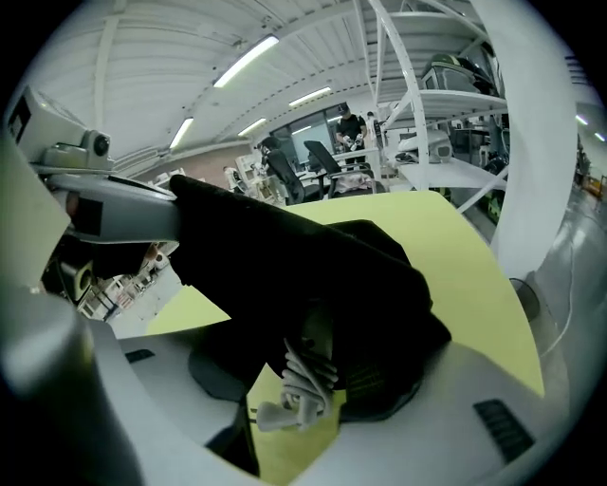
How far is the spot at x=343, y=117 from the spot at x=422, y=161? Give it in cm. Round it. Digits only.
233
Estimate the distance that separates the spot at x=398, y=228 and the spot at x=193, y=164. Give it in cm. Round it. Digits only.
539
camera to the spot at x=193, y=164 longer than camera to the spot at x=315, y=169? True or false?
false
How far do you reckon the spot at x=372, y=198 is from the spot at x=315, y=169? Give it in cm. Round it. Digits only.
539
How much distance separates the camera from the spot at x=372, y=198? Give it in cm. Round it. Digits only.
40
How far off is the spot at x=398, y=228 from whoever took this picture? Give it in cm. Round it. Digits only.
26
I want to know how far the spot at x=343, y=117 is from the camera. Give it in cm. Round it. Digits only.
193
